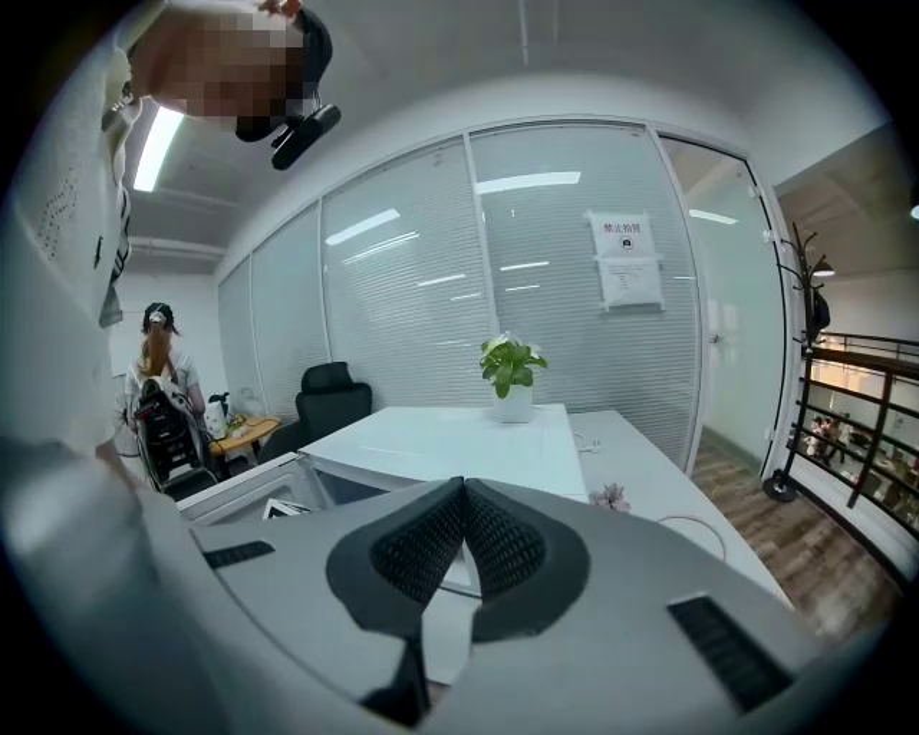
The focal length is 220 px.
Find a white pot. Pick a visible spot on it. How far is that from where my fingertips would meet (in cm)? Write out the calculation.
Where the fingertips would meet: at (448, 466), depth: about 10.7 cm
White pot: at (511, 409), depth: about 34.2 cm
Forward = object depth - fingertip depth = 34.2 - 10.7 = 23.5 cm
Right of the fingertips: about 8.8 cm
Down from the fingertips: about 2.0 cm
Straight-line distance = sqrt(forward^2 + right^2 + down^2) = sqrt(23.5^2 + 8.8^2 + 2.0^2) = 25.2 cm
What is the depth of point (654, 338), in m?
0.89
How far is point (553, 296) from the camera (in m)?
1.00
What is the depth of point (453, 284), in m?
1.12
